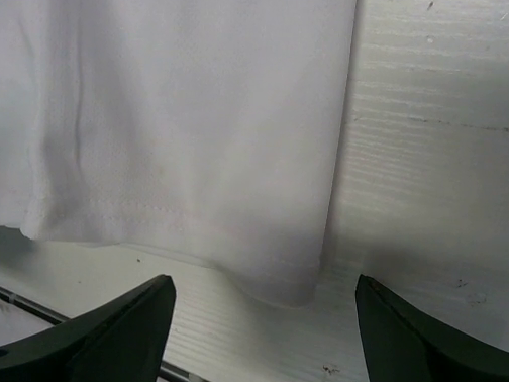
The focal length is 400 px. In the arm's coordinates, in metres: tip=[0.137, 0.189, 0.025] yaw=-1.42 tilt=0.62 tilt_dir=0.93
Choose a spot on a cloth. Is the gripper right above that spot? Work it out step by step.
Cloth: pixel (166, 121)
Going straight down, the gripper lands at: (282, 267)
Offset right in the image ≈ -0.050 m
Offset up in the image ≈ 0.054 m
Image right, in the arm's axes = (cos(yaw), sin(yaw)) = (cos(-1.42), sin(-1.42)) = (0.150, -0.989)
Image up, in the arm's axes = (-sin(yaw), cos(yaw)) = (0.989, 0.150)
Move = offset right × image right + offset up × image up = -0.050 × (0.150, -0.989) + 0.054 × (0.989, 0.150) = (0.046, 0.058) m
Target = tip + move = (0.137, 0.189) + (0.046, 0.058) = (0.183, 0.247) m
Distance to move = √(0.046² + 0.058²) = 0.074 m
Lined up (within 0.02 m)? 0.074 ≥ 0.02, so no
